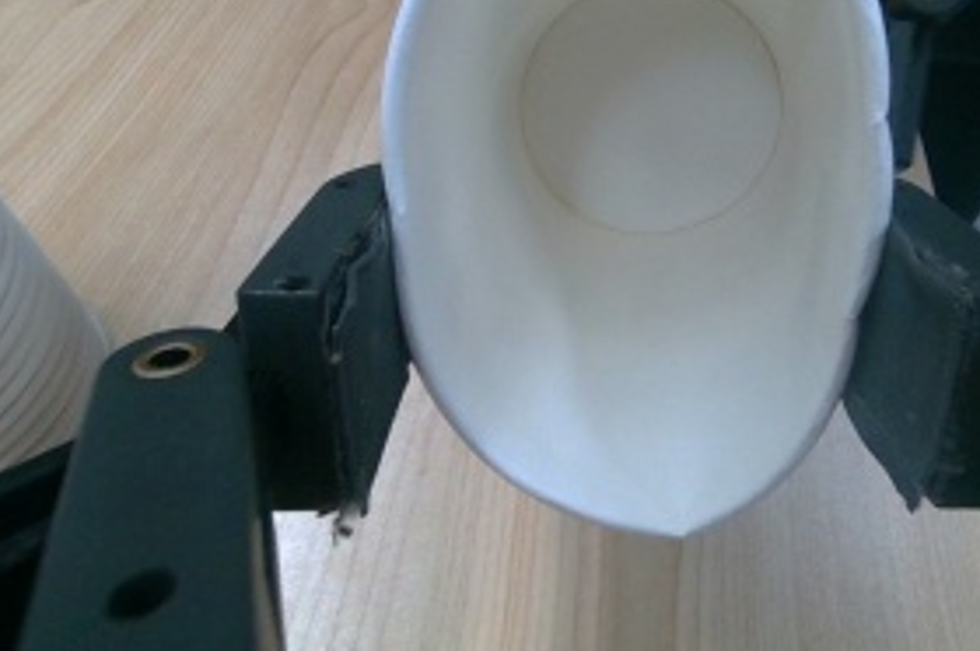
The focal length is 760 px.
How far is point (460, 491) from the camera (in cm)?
19.4
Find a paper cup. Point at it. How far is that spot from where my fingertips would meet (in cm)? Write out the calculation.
Where the fingertips would meet: pixel (634, 244), depth: about 11.2 cm
Paper cup: pixel (635, 155), depth: about 14.4 cm
Forward = object depth - fingertip depth = 14.4 - 11.2 = 3.2 cm
Right of the fingertips: about 0.3 cm
Down from the fingertips: about -1.6 cm
Total distance = sqrt(forward^2 + right^2 + down^2) = sqrt(3.2^2 + 0.3^2 + (-1.6)^2) = 3.6 cm
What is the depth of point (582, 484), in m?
0.096
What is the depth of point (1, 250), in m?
0.159
